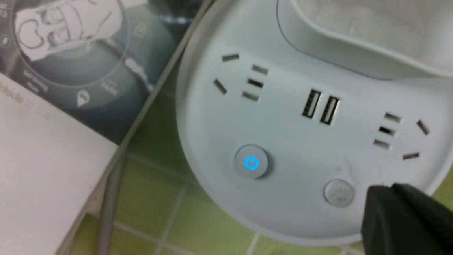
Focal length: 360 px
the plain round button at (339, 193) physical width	1.6 cm
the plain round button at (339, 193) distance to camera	18.9 cm
